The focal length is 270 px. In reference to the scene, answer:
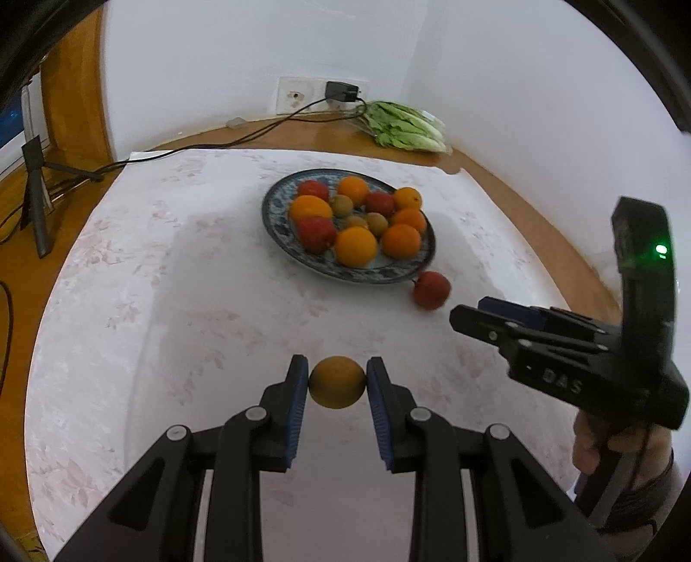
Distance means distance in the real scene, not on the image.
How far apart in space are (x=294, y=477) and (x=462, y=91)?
0.82 metres

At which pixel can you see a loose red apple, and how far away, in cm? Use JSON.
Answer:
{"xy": [430, 289], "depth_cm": 20.7}

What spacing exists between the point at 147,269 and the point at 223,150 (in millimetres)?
248

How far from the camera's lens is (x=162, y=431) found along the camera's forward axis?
0.399 feet

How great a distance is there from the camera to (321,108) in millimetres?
505

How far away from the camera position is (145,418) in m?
0.12

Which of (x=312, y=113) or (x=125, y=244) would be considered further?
(x=312, y=113)

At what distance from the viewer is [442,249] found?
28.0 centimetres

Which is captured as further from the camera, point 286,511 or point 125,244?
point 125,244

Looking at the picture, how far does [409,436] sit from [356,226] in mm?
176

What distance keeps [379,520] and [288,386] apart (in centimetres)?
11.6

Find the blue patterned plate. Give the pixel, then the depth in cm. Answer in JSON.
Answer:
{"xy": [276, 225], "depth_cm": 22.8}

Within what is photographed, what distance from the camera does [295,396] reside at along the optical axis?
0.295ft

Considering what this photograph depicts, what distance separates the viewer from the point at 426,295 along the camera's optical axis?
0.21 metres

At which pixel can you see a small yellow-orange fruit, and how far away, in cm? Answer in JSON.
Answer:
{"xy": [337, 382], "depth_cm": 11.0}

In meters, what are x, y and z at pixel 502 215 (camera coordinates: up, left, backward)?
(0.132, -0.281, -0.362)

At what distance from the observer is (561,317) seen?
0.459ft

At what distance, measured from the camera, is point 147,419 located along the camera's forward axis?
0.12 m

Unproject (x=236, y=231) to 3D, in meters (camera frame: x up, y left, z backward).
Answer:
(0.059, 0.091, -0.230)

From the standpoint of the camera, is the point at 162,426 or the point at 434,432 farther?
the point at 162,426
